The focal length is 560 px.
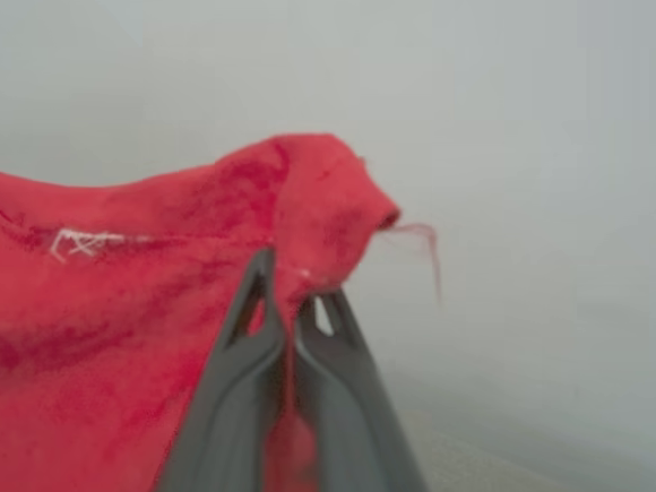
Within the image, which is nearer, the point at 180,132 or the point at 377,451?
the point at 377,451

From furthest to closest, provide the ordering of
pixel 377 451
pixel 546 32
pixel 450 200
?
1. pixel 450 200
2. pixel 546 32
3. pixel 377 451

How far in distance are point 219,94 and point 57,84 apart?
17.9 centimetres

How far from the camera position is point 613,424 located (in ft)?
1.691

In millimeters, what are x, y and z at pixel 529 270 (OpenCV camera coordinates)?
(164, 20, 469)

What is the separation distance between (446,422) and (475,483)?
6.96 inches

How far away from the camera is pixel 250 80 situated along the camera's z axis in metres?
0.459

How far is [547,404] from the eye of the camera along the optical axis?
52.6 cm

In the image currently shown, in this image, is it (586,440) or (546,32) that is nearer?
(546,32)

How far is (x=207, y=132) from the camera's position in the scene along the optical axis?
493 mm

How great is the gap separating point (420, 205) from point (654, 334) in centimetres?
21.2

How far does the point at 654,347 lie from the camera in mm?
468

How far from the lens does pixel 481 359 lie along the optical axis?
0.523 meters

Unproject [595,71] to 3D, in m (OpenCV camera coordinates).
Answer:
(0.181, -0.118, 0.386)

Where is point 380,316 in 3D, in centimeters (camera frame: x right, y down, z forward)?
(4.9, 6.6, 53.3)

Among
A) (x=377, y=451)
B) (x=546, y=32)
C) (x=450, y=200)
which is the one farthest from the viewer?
(x=450, y=200)

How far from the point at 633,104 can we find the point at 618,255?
4.59 inches

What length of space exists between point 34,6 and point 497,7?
403mm

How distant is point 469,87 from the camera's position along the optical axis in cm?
41.3

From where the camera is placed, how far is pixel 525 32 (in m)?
0.386

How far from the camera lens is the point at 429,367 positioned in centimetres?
54.4

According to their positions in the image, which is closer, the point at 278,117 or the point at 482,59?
the point at 482,59

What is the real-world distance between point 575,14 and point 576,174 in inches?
4.46
